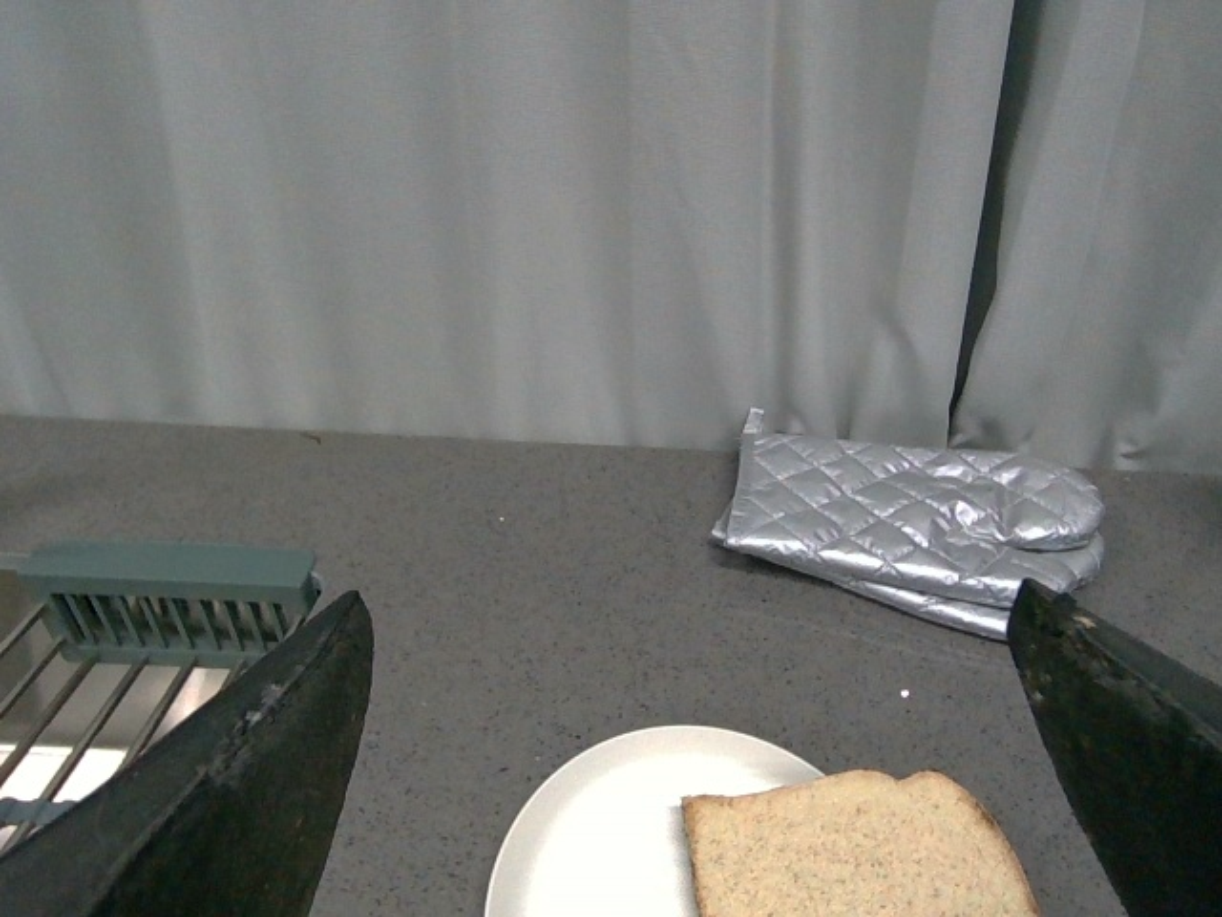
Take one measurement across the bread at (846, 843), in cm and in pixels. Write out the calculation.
True span: about 13.9 cm
Edges: (688, 843), (1007, 843)
Span in pixels = 1007 - 688 = 319 px
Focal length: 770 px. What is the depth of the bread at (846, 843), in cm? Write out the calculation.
Depth = focal length * true span / span in pixels = 770 * 13.9 / 319 = 33.6 cm
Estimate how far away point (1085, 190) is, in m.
0.517
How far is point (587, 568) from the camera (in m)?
0.528
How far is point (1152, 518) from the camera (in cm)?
59.4
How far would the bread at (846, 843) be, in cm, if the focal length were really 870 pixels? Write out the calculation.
Depth = focal length * true span / span in pixels = 870 * 13.9 / 319 = 37.9 cm
